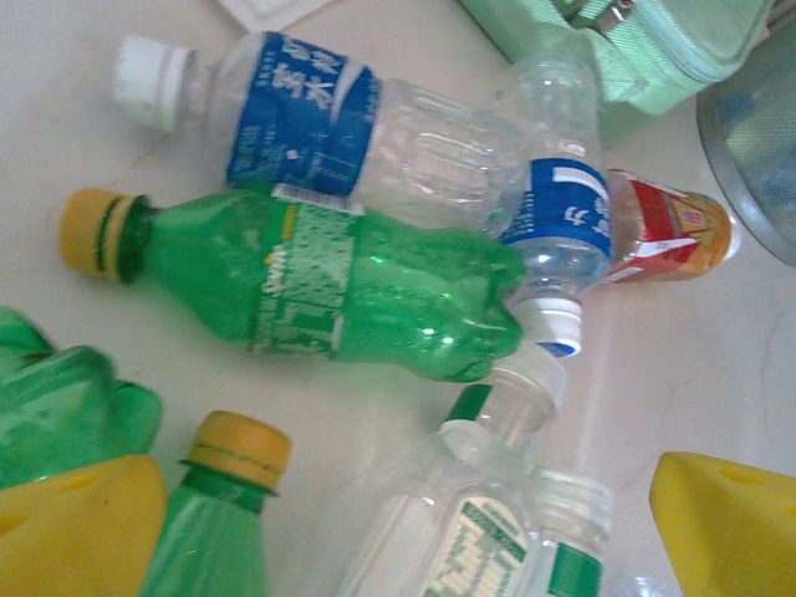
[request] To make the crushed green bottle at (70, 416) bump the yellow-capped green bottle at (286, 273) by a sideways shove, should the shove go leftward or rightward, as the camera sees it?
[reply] rightward
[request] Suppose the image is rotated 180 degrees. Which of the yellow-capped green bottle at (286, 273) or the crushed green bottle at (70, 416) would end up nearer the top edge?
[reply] the crushed green bottle
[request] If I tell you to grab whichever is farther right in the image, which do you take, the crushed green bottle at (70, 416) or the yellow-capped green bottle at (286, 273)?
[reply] the yellow-capped green bottle
